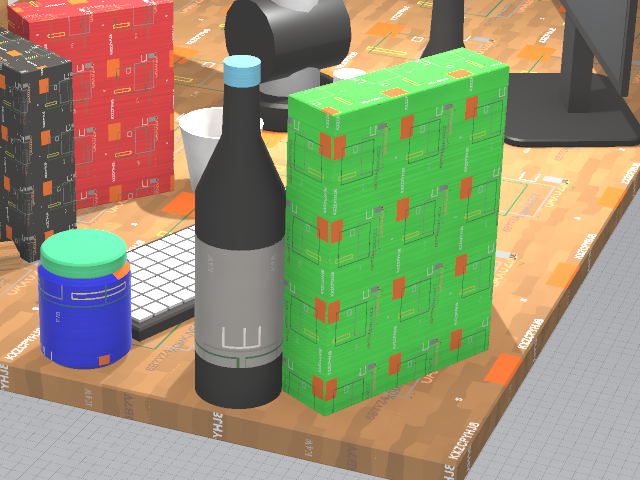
What's the distance to the jar located at (84, 299) from the camera position, in m?

1.65 meters

Which is nearer in depth, point (505, 263) or the box located at (391, 225)?

the box located at (391, 225)

Which is nearer to us in this shot, the bottle located at (239, 254) or point (179, 55)?

the bottle located at (239, 254)

